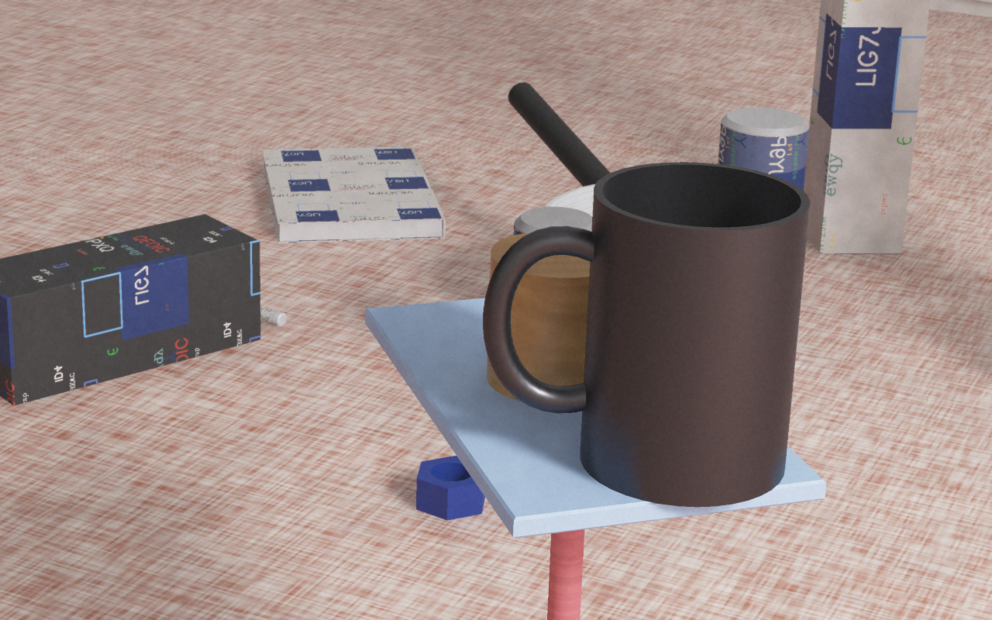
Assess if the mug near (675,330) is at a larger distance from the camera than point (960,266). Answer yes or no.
No
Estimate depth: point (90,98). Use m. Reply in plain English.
The distance between the lens and point (90,98) is 1.95m.
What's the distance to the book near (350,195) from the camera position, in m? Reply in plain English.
The distance between the camera and the book near (350,195) comes out to 1.65m.
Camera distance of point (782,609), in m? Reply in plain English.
The z-distance from the camera to point (782,609) is 1.08m.
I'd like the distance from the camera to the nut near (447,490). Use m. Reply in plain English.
The range from the camera to the nut near (447,490) is 1.16m.
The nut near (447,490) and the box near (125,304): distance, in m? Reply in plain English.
distance from the nut near (447,490) to the box near (125,304) is roughly 0.29m
